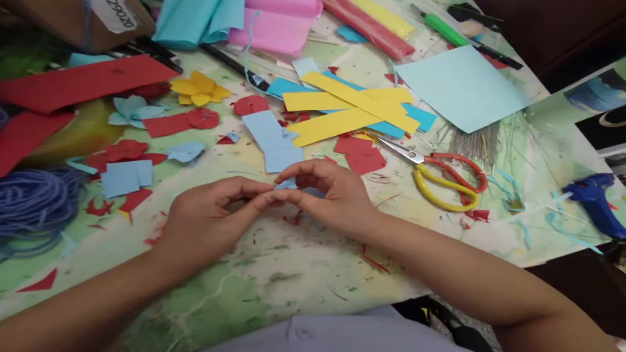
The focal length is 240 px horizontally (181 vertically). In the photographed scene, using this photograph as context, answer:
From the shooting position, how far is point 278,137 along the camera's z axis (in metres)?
0.322

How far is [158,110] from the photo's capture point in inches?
13.03

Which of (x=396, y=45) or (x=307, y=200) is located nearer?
(x=307, y=200)

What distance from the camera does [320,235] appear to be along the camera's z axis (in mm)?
294

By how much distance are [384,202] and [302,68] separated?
0.994ft

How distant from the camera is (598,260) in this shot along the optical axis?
59.7 centimetres

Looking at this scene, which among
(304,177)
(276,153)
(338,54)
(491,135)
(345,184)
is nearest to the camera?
(345,184)

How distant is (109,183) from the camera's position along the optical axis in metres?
0.301

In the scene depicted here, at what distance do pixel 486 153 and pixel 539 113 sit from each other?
175mm

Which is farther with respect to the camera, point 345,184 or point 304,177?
point 304,177

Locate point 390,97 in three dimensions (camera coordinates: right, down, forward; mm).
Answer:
(127, -170, 356)

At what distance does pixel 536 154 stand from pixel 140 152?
58.6cm

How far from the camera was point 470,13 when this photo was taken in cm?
45.8

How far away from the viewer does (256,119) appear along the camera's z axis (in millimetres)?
318

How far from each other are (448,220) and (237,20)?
495 mm

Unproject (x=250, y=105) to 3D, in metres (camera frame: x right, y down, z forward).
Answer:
(-0.082, -0.127, 0.325)

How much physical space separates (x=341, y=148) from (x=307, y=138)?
1.98 inches

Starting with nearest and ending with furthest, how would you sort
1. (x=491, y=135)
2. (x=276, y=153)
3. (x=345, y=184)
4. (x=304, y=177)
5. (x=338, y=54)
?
(x=345, y=184), (x=304, y=177), (x=276, y=153), (x=491, y=135), (x=338, y=54)

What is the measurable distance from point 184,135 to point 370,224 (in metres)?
0.267

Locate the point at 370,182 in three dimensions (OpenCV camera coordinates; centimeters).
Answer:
(7.8, 1.1, 31.8)

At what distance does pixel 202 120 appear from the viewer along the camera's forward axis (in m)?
0.332

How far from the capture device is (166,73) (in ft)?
1.070
